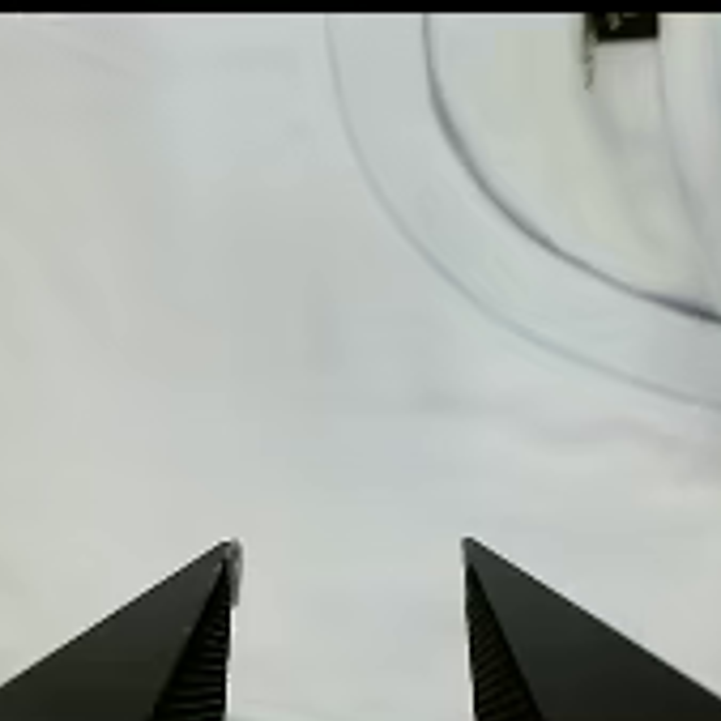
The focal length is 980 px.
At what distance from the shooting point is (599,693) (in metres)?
0.116

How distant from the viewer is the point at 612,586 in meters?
0.286

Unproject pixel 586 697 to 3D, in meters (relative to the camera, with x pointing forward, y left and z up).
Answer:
(0.119, -0.028, -0.041)

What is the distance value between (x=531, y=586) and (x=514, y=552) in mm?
147

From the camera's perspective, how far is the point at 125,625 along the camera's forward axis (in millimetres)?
127

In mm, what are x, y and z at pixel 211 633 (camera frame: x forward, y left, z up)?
(141, 22, -40)

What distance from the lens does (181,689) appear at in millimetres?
126

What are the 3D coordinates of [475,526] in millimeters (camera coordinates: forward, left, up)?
(294, -35, -50)

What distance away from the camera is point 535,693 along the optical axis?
0.135m

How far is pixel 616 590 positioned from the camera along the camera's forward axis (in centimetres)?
28.6

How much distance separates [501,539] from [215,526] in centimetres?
9.8

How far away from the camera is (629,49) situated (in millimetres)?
233

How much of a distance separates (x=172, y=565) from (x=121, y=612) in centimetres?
21.7

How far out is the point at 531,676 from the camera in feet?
0.451

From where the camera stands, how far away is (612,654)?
125 millimetres
